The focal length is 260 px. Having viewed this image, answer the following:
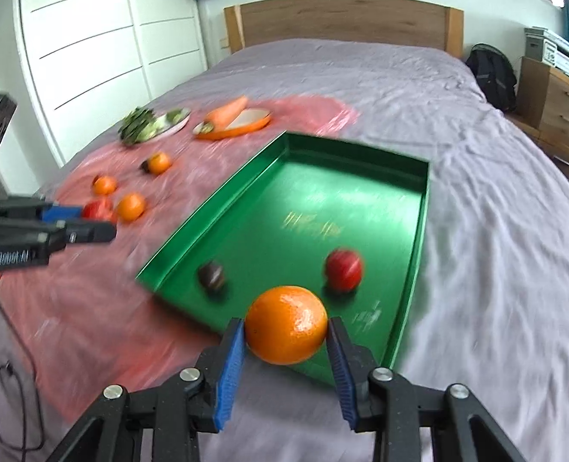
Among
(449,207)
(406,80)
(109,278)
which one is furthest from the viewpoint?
(406,80)

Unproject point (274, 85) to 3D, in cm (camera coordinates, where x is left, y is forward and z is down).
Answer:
(3.2, 77.6, -48.3)

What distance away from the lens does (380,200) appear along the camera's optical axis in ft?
0.98

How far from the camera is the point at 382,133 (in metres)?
0.45

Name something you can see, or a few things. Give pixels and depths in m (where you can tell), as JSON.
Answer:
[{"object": "orange", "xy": [287, 325], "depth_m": 0.105}, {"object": "dark fruit", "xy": [212, 275], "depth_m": 0.217}, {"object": "red fruit", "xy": [343, 270], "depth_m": 0.200}, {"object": "green tray", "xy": [419, 226]}]

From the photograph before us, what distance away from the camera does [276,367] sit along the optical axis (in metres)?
0.17

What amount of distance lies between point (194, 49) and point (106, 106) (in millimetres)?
915

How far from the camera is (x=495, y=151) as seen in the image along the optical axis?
1.284 ft

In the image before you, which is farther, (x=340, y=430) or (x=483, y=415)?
(x=340, y=430)

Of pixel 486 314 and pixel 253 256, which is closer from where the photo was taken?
pixel 486 314

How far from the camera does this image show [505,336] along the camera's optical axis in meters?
0.15

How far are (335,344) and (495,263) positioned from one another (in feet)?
0.73

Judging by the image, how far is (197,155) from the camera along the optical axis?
415mm

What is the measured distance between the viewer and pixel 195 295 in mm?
228

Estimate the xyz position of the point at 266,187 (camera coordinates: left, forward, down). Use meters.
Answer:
(0.022, 0.336, -0.056)

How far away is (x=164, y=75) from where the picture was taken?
1.39m

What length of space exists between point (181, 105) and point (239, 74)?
0.44m
